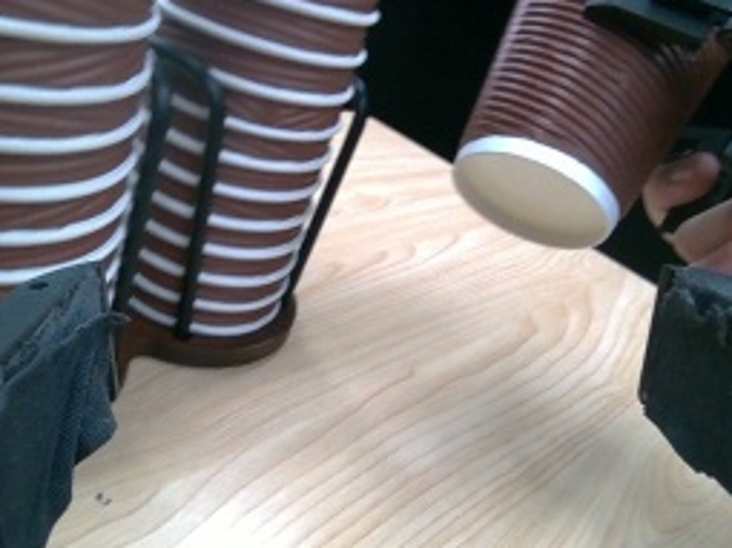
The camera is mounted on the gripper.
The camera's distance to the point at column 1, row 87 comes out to 145 mm.
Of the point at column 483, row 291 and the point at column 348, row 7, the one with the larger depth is the point at column 483, row 291.
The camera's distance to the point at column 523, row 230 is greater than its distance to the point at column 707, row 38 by 38 mm.
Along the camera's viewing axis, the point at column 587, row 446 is 328 mm out.
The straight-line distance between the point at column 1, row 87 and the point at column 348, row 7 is 126 mm.
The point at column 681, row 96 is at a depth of 220 mm.
